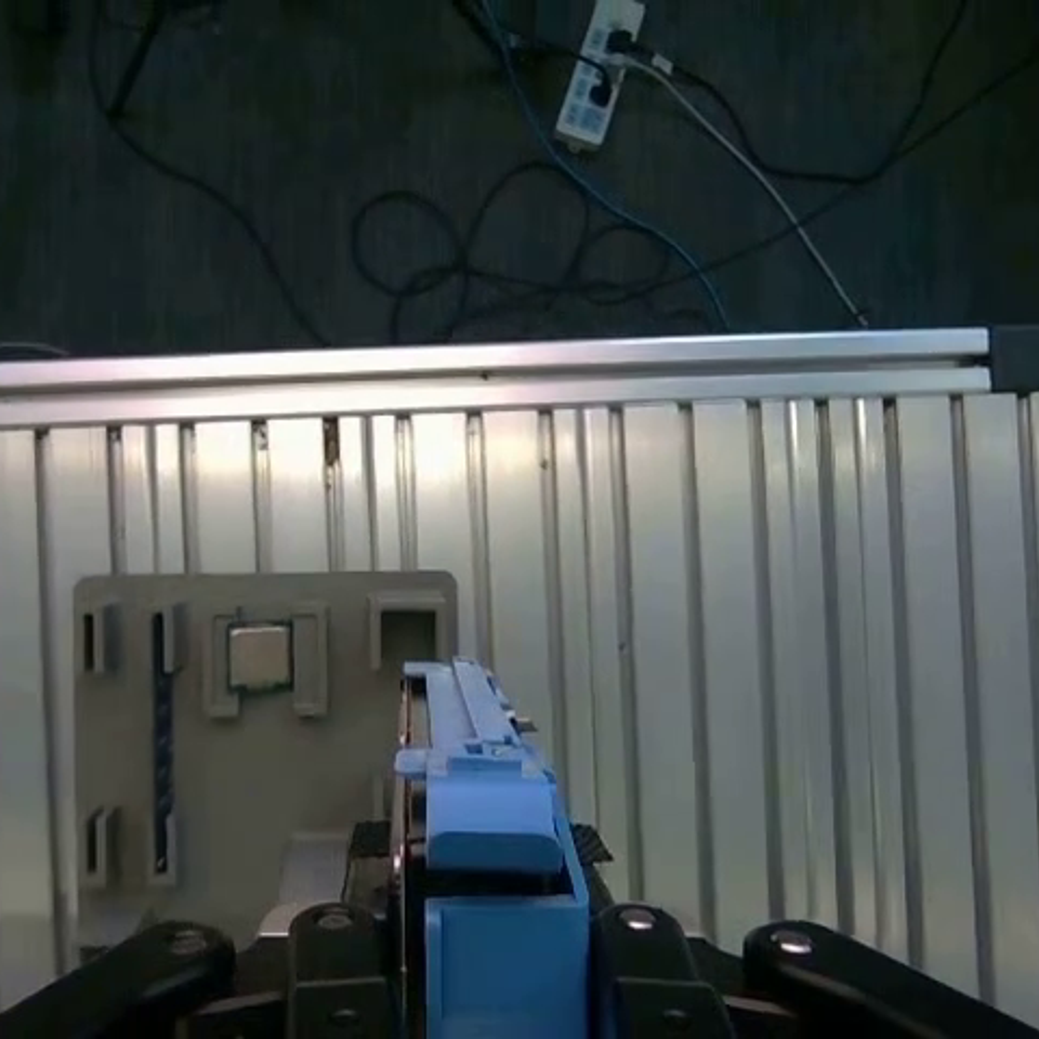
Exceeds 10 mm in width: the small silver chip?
Yes
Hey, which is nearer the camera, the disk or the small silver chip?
Should be the disk.
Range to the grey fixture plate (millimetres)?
It's roughly 466 mm from the lens.
